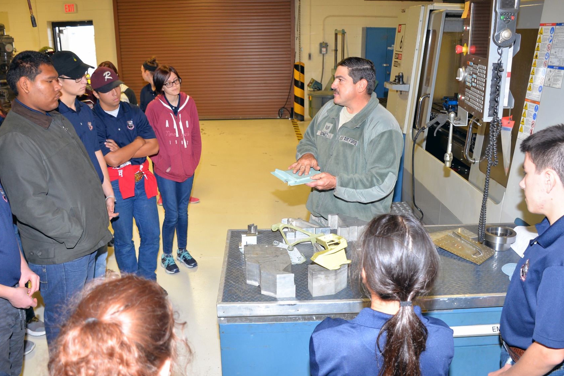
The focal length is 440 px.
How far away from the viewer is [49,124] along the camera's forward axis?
1972mm

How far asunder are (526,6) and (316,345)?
2550mm

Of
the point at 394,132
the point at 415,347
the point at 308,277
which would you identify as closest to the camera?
the point at 415,347

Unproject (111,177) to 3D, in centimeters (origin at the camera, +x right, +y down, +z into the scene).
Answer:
(-109, -7, 280)

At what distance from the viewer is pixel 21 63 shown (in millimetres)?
1954

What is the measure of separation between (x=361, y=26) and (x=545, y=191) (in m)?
8.16

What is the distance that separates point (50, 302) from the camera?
2.11 metres

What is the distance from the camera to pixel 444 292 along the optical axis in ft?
5.65

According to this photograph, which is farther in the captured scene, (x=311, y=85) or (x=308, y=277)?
(x=311, y=85)

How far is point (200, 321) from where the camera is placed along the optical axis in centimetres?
294

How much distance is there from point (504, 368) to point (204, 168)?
5.13 metres

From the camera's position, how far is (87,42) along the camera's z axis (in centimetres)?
924

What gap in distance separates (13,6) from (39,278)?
8.81m

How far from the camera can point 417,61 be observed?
4.14 m

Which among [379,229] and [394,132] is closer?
[379,229]

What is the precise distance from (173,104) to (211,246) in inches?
53.5

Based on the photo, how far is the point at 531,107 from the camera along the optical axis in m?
2.36

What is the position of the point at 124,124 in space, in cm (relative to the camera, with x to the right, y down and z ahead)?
(-103, -42, 288)

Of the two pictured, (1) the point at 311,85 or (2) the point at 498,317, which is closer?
(2) the point at 498,317

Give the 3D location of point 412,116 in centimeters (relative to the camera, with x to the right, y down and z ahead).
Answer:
(126, -69, 427)

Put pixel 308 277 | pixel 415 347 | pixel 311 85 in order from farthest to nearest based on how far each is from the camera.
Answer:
pixel 311 85
pixel 308 277
pixel 415 347

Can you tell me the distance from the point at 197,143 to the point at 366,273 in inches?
104

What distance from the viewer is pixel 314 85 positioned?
345 inches
